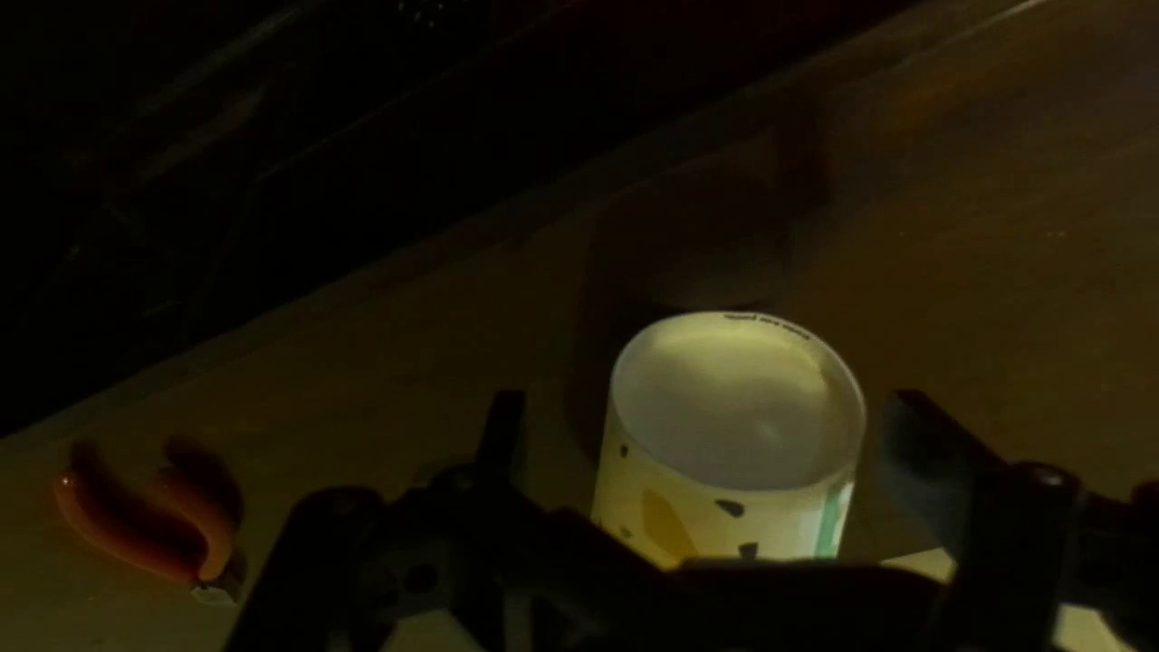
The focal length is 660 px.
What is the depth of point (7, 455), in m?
0.212
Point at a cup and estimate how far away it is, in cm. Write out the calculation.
Position in the image: (737, 407)
Edge pixels: (604, 423), (857, 461)
Size in the image = sqrt((857 - 604)^2 + (461 - 423)^2) = 256 px
Real size ≈ 5.8 cm
Depth = focal length * real size / size in the image = 660 * 5.8 / 256 = 15.0 cm
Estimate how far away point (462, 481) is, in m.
0.116
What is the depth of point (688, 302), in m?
0.175
